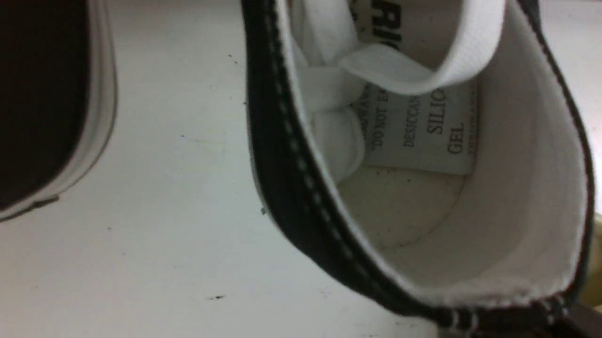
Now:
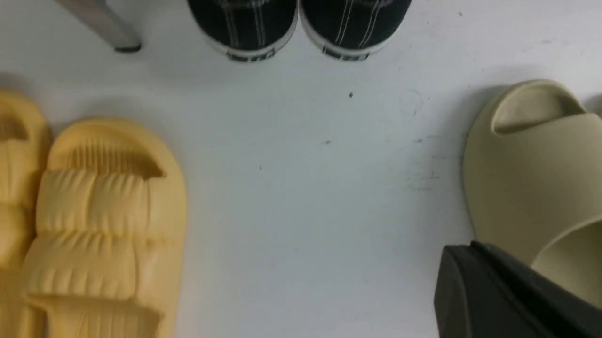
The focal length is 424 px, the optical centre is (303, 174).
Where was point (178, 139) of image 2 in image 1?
out of view
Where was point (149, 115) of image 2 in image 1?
out of view
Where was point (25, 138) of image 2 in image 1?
out of view
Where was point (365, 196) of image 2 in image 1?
out of view
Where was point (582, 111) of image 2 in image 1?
out of view
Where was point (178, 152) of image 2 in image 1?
out of view
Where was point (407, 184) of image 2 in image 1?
out of view
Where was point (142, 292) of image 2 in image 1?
out of view
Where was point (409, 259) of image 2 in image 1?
out of view
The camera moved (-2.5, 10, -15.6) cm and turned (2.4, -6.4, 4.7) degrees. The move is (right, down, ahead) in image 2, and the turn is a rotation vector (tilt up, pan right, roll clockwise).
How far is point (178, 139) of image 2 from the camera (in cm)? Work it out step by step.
In image 1: out of view, so can't triangulate
Estimated depth ≈ 35.7 cm
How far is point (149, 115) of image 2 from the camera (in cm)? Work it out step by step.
In image 1: out of view, so can't triangulate
Estimated depth ≈ 35.7 cm
